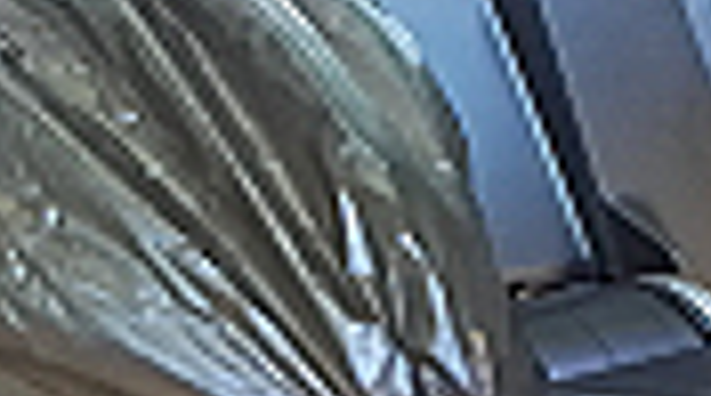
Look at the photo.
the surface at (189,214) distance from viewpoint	0.155 m
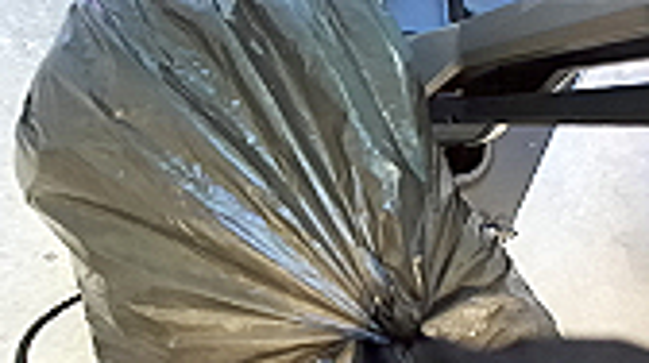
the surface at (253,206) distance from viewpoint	0.124 m
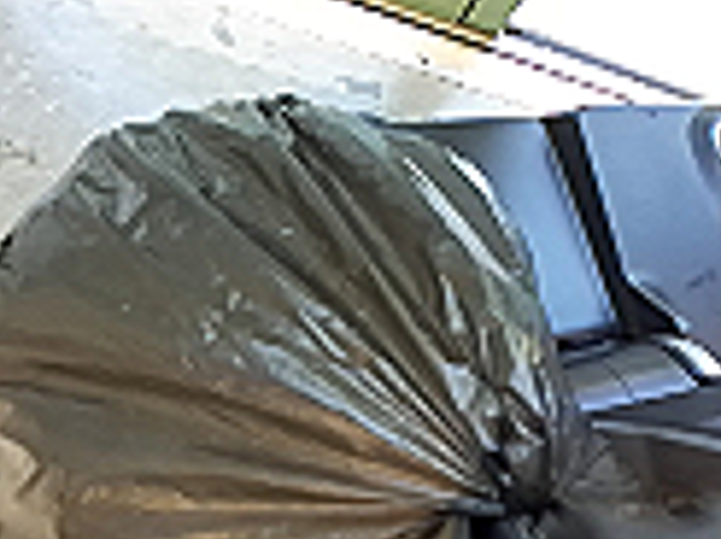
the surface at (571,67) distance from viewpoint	0.890 m
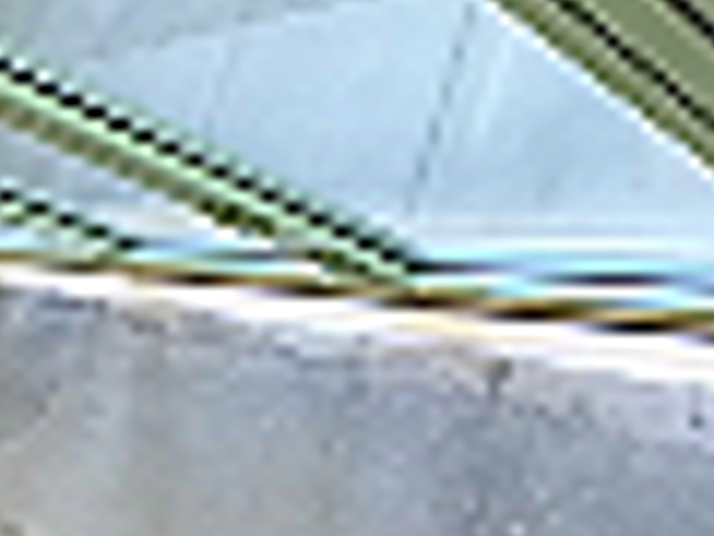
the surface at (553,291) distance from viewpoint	1.429 m
